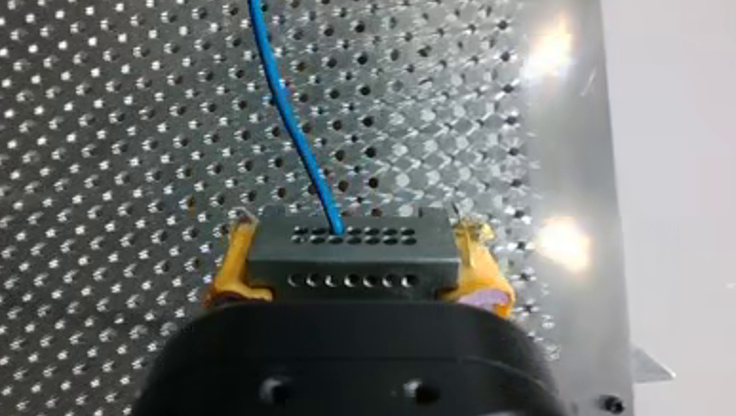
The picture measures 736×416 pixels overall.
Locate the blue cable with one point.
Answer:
(290, 116)

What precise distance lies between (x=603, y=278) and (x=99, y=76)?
14.19 inches

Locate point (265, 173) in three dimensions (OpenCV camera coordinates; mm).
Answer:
(-68, -23, 376)

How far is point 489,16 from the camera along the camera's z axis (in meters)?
0.375

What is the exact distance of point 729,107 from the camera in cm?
38.3

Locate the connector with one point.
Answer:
(350, 259)

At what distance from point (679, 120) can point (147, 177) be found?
13.92 inches

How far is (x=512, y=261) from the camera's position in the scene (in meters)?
0.379

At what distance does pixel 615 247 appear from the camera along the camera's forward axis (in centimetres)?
37.8

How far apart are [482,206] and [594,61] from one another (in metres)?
0.119

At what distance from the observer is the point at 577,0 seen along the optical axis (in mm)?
380

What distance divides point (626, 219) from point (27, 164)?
400 millimetres

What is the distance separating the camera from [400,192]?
378 millimetres

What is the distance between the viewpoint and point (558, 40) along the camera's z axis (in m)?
0.379

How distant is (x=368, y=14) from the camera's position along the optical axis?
1.236ft

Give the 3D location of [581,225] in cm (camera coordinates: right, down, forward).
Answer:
(13.9, 1.1, 37.8)
